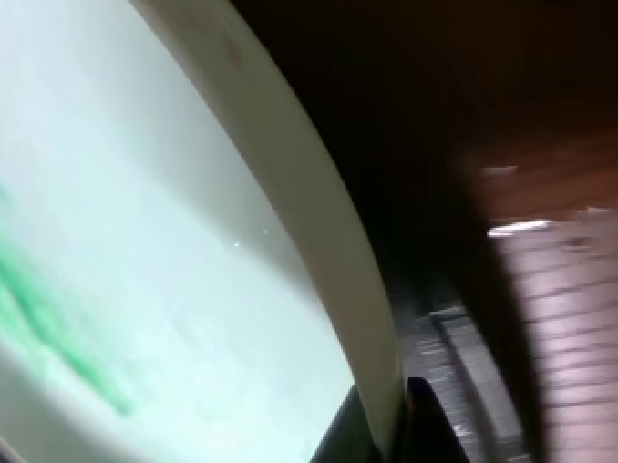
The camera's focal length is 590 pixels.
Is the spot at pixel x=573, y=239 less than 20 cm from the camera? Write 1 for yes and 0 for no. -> 1
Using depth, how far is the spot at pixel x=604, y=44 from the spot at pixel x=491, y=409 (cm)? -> 9.1 cm.
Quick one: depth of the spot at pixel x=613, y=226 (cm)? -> 11.9 cm.
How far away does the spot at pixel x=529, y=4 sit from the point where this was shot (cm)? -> 10.9 cm.
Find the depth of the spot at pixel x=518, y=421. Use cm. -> 14.6 cm.
